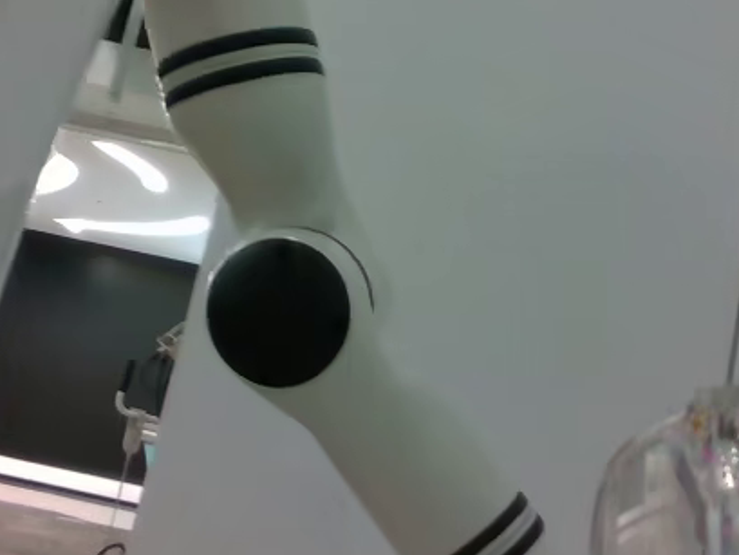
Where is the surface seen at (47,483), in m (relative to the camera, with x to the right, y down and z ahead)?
(-1.264, 0.809, 4.390)

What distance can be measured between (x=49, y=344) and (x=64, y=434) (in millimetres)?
359

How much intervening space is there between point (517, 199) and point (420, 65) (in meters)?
0.124

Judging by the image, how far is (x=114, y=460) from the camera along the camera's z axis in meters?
4.324

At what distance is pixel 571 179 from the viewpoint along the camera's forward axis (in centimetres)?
77.9

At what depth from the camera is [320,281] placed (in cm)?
43.2

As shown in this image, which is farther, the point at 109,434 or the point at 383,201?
the point at 109,434

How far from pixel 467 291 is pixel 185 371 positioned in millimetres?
208

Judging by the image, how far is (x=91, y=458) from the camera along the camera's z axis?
14.218 feet

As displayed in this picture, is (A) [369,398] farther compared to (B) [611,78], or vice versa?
(B) [611,78]

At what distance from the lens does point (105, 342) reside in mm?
4359

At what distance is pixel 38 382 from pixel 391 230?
385.6cm

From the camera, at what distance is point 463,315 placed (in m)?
0.772

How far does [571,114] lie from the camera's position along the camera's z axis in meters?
0.786

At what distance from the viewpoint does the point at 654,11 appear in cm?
79.1

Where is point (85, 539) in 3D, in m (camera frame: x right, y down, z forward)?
(-1.127, 1.040, 4.445)

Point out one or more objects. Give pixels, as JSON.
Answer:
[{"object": "clear glasses", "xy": [718, 523]}]

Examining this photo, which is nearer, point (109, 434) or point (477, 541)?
point (477, 541)
